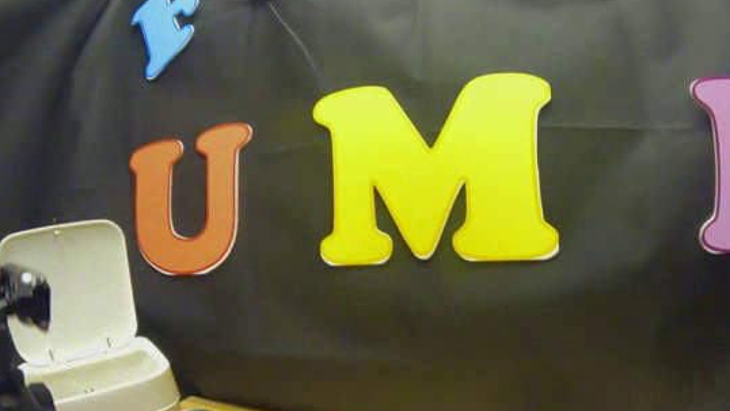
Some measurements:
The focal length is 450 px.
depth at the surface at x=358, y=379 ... 27.2 in.
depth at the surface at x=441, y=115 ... 25.5 in.
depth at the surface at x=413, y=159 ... 25.8 in.
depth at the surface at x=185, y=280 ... 31.8 in.
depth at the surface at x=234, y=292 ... 30.0 in.
